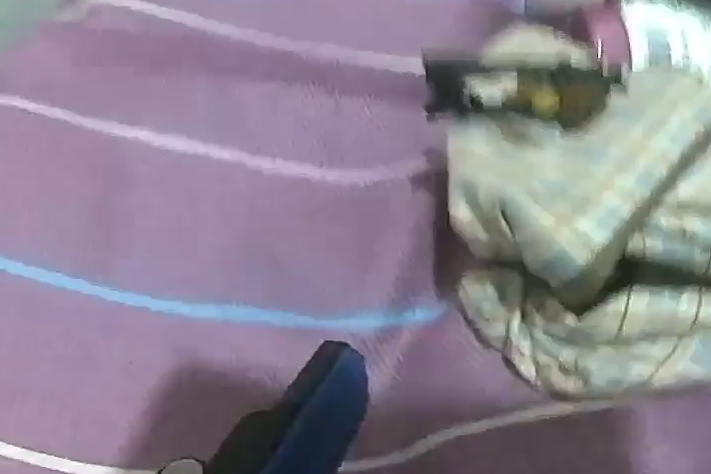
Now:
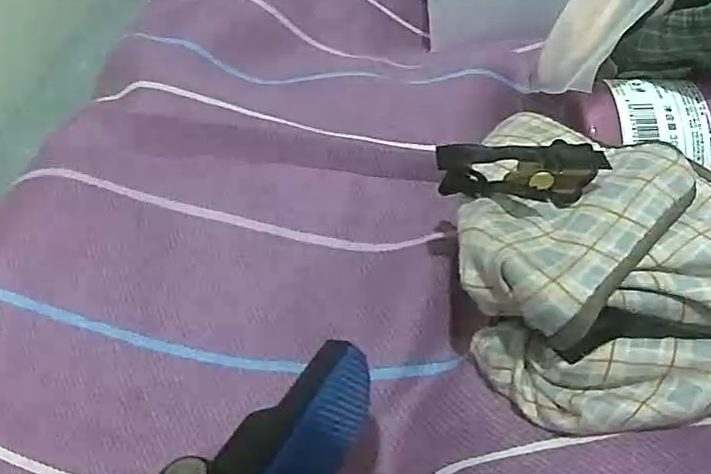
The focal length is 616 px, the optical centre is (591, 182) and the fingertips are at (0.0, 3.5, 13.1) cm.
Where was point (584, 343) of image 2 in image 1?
[596, 295]
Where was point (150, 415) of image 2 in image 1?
[102, 374]
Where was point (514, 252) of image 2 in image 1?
[517, 188]
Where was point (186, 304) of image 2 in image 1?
[142, 246]
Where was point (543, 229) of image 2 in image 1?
[549, 161]
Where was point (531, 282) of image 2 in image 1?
[538, 224]
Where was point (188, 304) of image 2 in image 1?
[145, 245]
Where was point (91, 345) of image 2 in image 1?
[40, 297]
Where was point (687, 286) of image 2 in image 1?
out of view
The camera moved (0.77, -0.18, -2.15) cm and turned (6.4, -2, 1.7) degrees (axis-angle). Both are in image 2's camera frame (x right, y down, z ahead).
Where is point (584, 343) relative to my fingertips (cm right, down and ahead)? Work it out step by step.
In image 1: (596, 295)
Lens distortion: small
With the camera's turn undone = (596, 295) rotated by (-6.4, 2, -1.7) degrees = (622, 368)
Disparity in x = 622 - 584 = 38 px
Pixels from centre = 622 - 591 = 31 px
Depth = (focal length × move right - pixels from centre × move ahead) / disparity = (616 × 0.77 - 31 × (-2.15)) / 38 = (474.32 - (-66.65)) / 38 = 540.97 / 38 = 14.2 cm
Right of the camera = (x - centre x) × depth / focal length = (584 - 591) × 14.2 / 616 = -0.2 cm
Down from the camera = (y - centre y) × depth / focal length = (343 - 182) × 14.2 / 616 = 3.7 cm
From the fingertips = (right, down, depth) - fingertips = (-0.2, 3.7, 14.2) - (0.0, 3.5, 13.1) = (-0.2, 0.2, 1.1) cm
Between the fingers? maybe
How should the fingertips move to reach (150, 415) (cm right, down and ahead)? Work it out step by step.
In image 1: (102, 374)
Lens distortion: too large to triangulate
Estimated depth ≈ 11.6 cm
Right of the camera ≈ -11.0 cm
Down from the camera ≈ 5.8 cm
From the fingertips = (right, down, depth) - fingertips = (-11.0, 5.8, 11.6) - (0.0, 3.5, 13.1) = (-11.0, 2.3, -1.5) cm
Between the fingers? no
